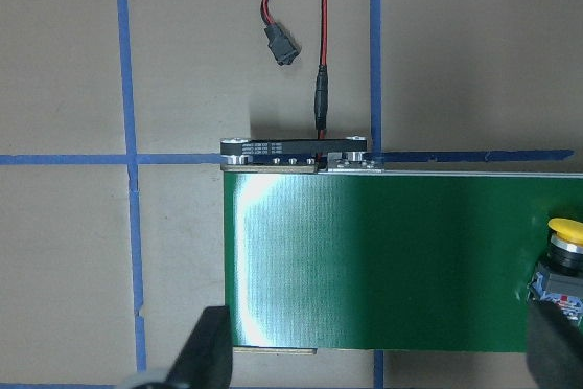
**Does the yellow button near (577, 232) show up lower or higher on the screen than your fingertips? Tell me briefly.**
The yellow button near (577, 232) is higher in the camera image.

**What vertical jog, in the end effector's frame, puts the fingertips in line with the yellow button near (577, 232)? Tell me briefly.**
It's 3.8 cm down.

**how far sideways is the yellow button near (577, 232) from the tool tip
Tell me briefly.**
From here, 17.1 cm to the right.

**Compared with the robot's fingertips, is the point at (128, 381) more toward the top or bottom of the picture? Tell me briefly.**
The point at (128, 381) is closer to the bottom edge than the robot's fingertips.

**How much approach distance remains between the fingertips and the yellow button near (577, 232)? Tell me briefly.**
That'd be 21.2 cm.

